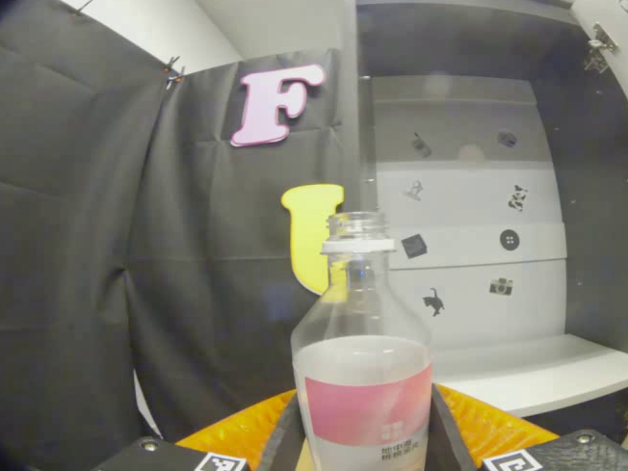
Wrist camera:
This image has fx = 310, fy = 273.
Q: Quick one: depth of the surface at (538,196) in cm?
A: 47.4 centimetres
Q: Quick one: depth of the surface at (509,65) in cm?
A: 46.1 centimetres
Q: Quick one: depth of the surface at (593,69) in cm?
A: 25.5 centimetres
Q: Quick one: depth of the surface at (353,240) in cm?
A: 11.7 centimetres
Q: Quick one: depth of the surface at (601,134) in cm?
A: 29.1 centimetres
